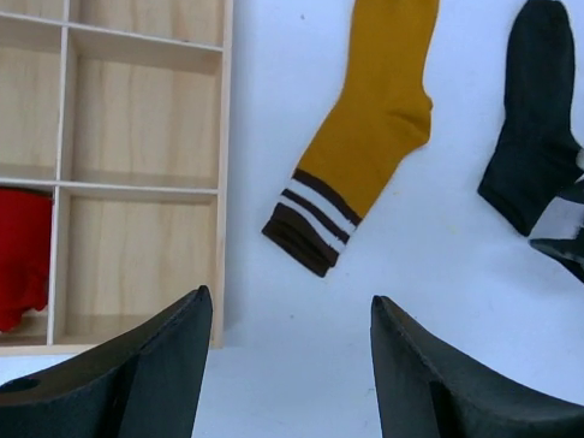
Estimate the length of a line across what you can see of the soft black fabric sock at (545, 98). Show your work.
True size ≈ 25.1 cm
Edges: (519, 231), (564, 10)
Apparent size = √((564 - 519)² + (231 - 10)²) = 226 px
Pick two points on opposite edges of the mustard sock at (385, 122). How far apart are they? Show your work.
True size ≈ 9.3 cm
Edges: (337, 103), (426, 139)
Apparent size = √((426 - 337)² + (139 - 103)²) = 96 px
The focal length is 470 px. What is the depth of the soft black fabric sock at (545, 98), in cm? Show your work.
Depth = focal length · true size / apparent size = 470 · 25.1 / 226 = 52.2 cm
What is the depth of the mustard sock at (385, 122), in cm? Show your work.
Depth = focal length · true size / apparent size = 470 · 9.3 / 96 = 45.5 cm
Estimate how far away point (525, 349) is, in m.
0.494
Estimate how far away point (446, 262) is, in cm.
46.6
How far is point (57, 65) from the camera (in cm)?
35.5
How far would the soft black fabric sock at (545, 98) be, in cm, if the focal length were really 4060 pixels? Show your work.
Depth = focal length · true size / apparent size = 4060 · 25.1 / 226 = 450.9 cm
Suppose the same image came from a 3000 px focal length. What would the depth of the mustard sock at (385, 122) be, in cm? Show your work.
Depth = focal length · true size / apparent size = 3000 · 9.3 / 96 = 290.6 cm
